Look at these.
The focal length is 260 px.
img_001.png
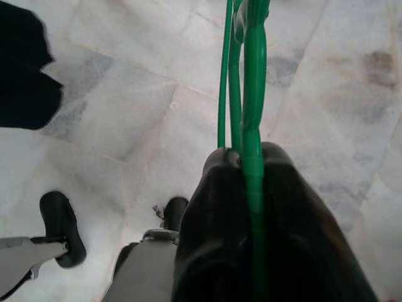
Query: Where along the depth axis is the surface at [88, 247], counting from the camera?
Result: 0.627 meters.
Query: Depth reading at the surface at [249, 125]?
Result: 0.070 meters.
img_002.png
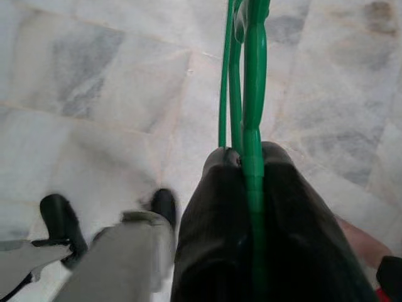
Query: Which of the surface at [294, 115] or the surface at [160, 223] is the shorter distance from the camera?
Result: The surface at [160, 223].
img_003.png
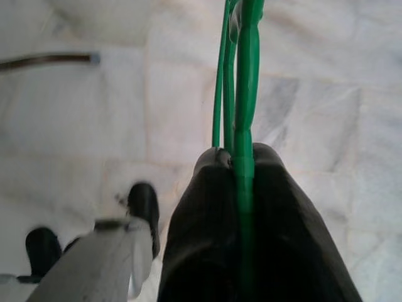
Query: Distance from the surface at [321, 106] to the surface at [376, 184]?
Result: 0.273 meters.
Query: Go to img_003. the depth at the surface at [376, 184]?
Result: 0.711 meters.
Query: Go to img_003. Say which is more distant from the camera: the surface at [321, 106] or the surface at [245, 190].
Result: The surface at [321, 106].
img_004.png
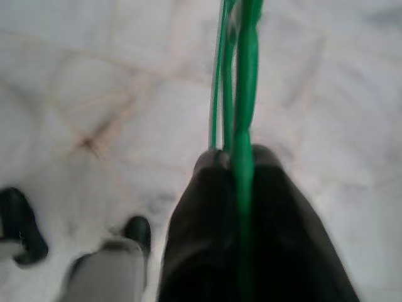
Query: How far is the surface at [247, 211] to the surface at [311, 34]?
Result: 0.890 meters.
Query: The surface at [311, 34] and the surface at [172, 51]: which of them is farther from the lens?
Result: The surface at [311, 34].
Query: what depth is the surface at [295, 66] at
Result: 0.766 meters.
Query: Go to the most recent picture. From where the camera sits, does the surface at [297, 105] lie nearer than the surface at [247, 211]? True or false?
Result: False.
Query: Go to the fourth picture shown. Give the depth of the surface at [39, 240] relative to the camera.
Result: 0.586 meters.
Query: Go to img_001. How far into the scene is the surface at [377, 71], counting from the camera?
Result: 0.695 meters.
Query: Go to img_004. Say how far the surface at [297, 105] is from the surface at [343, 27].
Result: 0.336 meters.
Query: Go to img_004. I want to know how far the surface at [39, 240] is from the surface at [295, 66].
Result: 0.824 meters.
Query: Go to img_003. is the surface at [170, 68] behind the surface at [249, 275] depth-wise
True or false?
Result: True.
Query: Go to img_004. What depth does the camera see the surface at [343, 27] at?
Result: 0.824 meters.
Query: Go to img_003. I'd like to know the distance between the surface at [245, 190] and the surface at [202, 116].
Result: 0.594 meters.
